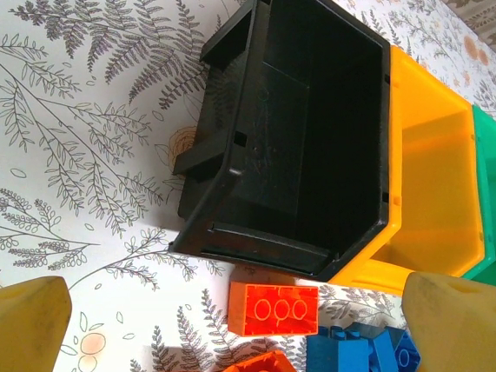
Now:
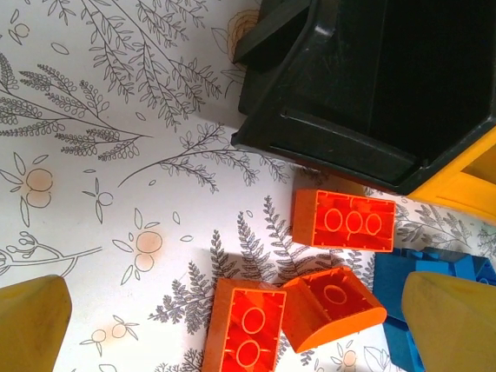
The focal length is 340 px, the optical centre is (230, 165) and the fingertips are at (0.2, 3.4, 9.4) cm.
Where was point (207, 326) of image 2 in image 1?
out of view
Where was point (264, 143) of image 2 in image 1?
[196, 250]
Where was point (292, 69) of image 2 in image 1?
[213, 198]
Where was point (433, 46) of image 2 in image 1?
[340, 156]
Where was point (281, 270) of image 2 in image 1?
[219, 358]
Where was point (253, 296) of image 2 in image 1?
out of view
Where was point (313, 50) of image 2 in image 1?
[228, 186]
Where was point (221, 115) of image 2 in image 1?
[163, 219]
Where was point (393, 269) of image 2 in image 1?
[323, 348]
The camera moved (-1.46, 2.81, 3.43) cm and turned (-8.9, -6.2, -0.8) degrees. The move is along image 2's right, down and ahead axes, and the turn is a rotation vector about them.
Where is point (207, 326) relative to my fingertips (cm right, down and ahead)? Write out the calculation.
Match in image 1: out of view, so can't triangulate
Depth ≈ 17.9 cm
Right of the camera = (x - centre x) * depth / focal length = (207 - 230) * 17.9 / 340 = -1.2 cm
Down from the camera = (y - centre y) * depth / focal length = (326 - 165) * 17.9 / 340 = 8.5 cm
Offset = (right, down, depth) - fingertips = (-1.2, 8.5, 17.9) - (0.2, 3.4, 9.4) = (-1.4, 5.1, 8.5) cm
Between the fingers? no
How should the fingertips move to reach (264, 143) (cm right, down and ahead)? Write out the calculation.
Match in image 1: (196, 250)
Lens distortion: small
Corrected for the turn = (196, 250) rotated by (8.9, 6.2, 0.8) degrees = (233, 195)
Parallax in y = 195 - 143 = 52 px
Pixels from centre = 195 - 165 = 30 px
Depth = (focal length * move down - pixels from centre * move ahead) / parallax = (340 * 2.81 - 30 * 3.43) / 52 = (955.4 - 102.9) / 52 = 852.5 / 52 = 16.4 cm
Right of the camera = (x - centre x) * depth / focal length = (264 - 230) * 16.4 / 340 = 1.6 cm
Down from the camera = (y - centre y) * depth / focal length = (143 - 165) * 16.4 / 340 = -1.1 cm
Offset = (right, down, depth) - fingertips = (1.6, -1.1, 16.4) - (0.2, 3.4, 9.4) = (1.4, -4.5, 7.0) cm
Between the fingers? no
